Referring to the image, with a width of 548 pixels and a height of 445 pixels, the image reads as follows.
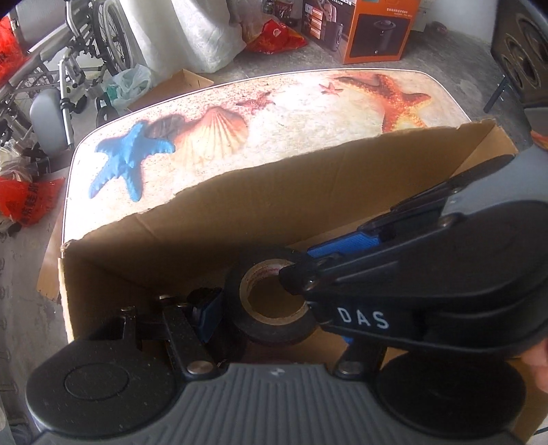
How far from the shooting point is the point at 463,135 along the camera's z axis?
138 millimetres

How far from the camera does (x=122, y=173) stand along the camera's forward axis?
240 millimetres

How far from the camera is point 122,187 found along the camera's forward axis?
0.233m

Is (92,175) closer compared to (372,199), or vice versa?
(372,199)

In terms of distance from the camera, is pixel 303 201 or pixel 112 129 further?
pixel 112 129

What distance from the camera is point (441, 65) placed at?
3.806 feet

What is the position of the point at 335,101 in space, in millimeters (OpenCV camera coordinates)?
(76, -164, 283)

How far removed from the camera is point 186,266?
0.549ft

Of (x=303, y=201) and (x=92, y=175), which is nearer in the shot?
(x=303, y=201)

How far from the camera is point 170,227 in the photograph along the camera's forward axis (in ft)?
0.398

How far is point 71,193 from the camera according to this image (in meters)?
0.232

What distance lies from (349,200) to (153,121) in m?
0.249

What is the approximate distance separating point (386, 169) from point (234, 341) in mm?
156

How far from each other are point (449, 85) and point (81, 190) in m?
1.735

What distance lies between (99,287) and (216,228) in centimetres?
7.7

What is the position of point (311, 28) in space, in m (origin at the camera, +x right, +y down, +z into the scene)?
(0.207, -1.149, 1.088)

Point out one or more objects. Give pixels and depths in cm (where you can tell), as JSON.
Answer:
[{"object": "wheelchair", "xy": [69, 51]}, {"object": "open cardboard box", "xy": [274, 212], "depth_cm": 14.9}, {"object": "black tape roll", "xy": [274, 325], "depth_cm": 16.0}, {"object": "orange box", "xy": [376, 30], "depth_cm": 87.6}]

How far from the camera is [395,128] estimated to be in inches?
10.73
